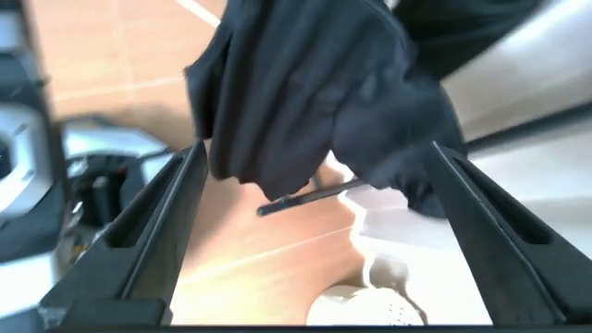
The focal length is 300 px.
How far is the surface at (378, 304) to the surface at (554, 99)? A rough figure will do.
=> 867 millimeters
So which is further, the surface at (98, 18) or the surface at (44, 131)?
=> The surface at (98, 18)
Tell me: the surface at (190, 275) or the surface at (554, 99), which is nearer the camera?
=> The surface at (554, 99)
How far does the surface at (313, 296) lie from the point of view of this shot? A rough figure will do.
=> 1233 millimeters
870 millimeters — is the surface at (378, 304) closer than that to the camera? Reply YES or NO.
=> NO
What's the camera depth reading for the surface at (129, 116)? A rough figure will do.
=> 1155 millimeters
